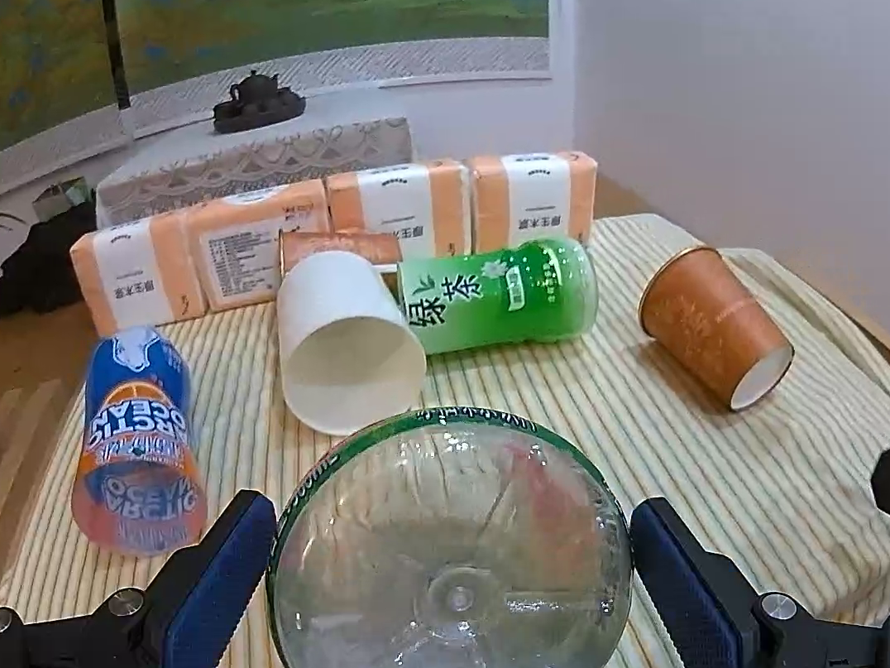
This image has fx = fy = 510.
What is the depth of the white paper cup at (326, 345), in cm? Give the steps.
True size ≈ 6.6 cm
Endpoints: (280, 364), (402, 315)
Size in the image = √((402 - 280)² + (364 - 315)²) = 131 px
Depth = focal length × true size / size in the image = 510 × 6.6 / 131 = 25.7 cm
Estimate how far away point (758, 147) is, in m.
0.931
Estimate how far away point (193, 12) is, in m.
1.221
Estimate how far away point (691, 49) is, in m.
1.035
